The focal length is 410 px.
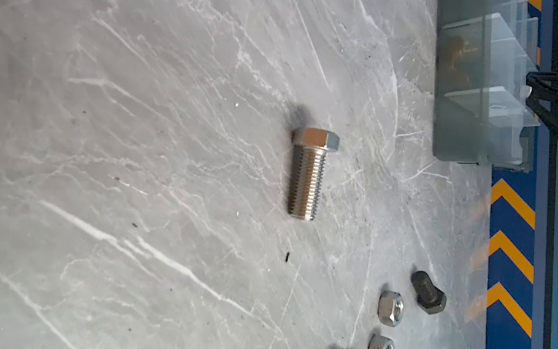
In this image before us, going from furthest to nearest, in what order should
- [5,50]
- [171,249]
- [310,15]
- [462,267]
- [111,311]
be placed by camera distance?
[462,267] > [310,15] > [171,249] > [111,311] > [5,50]

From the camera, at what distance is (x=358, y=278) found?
1.049 feet

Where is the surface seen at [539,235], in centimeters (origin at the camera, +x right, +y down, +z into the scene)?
(42.0, 9.3, 69.6)

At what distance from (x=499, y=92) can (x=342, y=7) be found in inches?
8.45

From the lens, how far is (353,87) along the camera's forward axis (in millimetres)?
306

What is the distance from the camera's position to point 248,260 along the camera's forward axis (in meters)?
0.220

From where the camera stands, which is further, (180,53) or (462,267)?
(462,267)

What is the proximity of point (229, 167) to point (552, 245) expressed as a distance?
67.2cm

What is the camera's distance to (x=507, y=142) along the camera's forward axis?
0.473 m

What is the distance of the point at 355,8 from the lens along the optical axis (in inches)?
12.10

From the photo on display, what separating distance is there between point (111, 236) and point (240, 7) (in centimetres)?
12.4

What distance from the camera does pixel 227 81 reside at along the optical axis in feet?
0.673

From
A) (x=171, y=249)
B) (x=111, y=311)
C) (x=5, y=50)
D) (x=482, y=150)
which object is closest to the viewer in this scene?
(x=5, y=50)

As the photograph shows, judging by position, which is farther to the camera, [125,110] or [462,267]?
[462,267]

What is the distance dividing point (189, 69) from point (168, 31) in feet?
0.057

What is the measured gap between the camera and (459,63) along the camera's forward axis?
0.432 meters

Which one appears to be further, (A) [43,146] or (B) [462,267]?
(B) [462,267]

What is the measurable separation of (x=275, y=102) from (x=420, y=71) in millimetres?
232

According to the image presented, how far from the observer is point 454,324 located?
20.69 inches

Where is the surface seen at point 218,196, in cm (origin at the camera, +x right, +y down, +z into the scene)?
(-3.1, 1.0, 20.2)

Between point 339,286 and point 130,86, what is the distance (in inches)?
7.87

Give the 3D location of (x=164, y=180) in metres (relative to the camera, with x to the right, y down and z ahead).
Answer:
(-0.050, 0.002, 0.176)

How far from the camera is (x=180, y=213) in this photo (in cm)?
18.3
